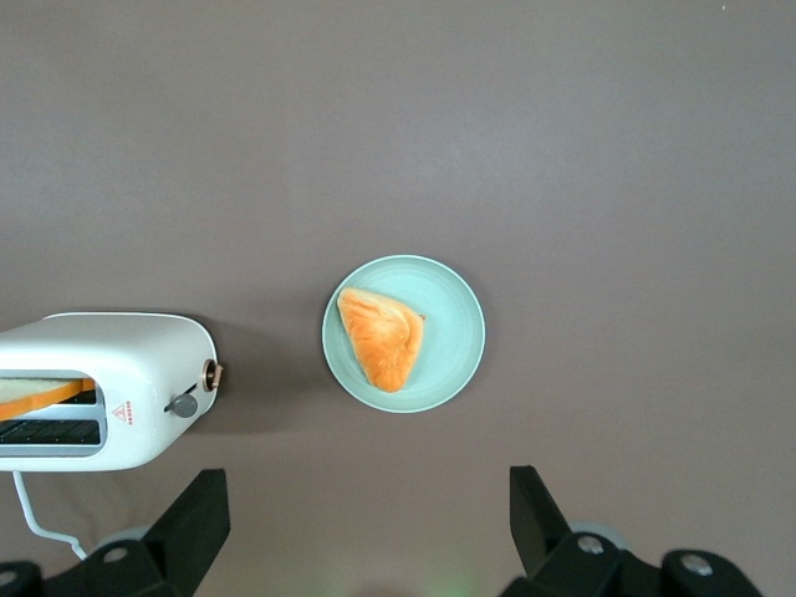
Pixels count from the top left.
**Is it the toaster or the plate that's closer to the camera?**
The toaster is closer.

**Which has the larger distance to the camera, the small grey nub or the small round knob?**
The small round knob is farther.

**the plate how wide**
It's about 20.3 cm across.

